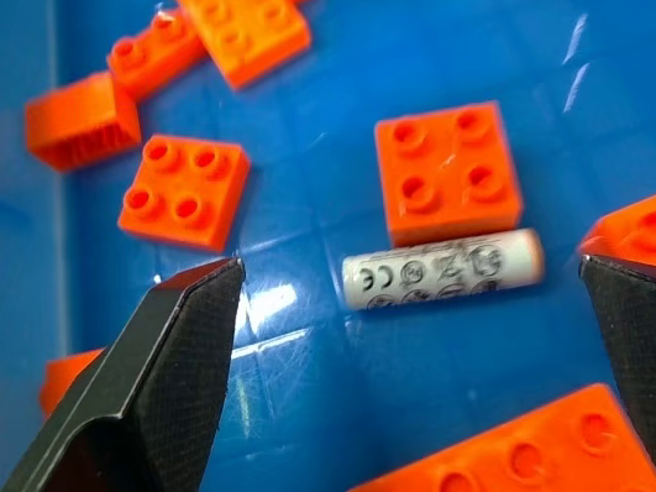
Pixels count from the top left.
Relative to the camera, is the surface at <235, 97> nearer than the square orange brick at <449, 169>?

no

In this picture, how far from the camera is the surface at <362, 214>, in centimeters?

Maybe 14.2 centimeters.

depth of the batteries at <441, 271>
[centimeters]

The camera is 12.1 centimeters from the batteries at <441, 271>.

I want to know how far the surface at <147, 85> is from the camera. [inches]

About 6.7 inches from the camera.

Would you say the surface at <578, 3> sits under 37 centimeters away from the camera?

yes

